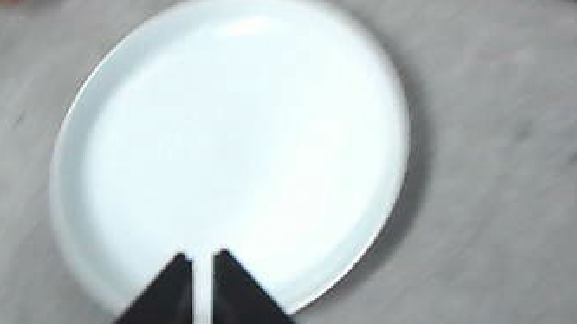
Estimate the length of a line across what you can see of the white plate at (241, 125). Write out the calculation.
Physical size ≈ 18.7 cm
Edge pixels: (52, 208), (406, 109)
Size in the image = sqrt((406 - 52)^2 + (208 - 109)^2) = 368 px
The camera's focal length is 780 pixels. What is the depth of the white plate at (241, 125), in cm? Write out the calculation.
Distance from the camera = focal length * physical size / size in the image = 780 * 18.7 / 368 = 39.6 cm
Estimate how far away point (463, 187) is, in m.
0.35
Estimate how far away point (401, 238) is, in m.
0.35
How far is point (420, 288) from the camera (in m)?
0.34
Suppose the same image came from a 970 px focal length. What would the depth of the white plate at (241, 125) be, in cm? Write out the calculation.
Distance from the camera = focal length * physical size / size in the image = 970 * 18.7 / 368 = 49.3 cm
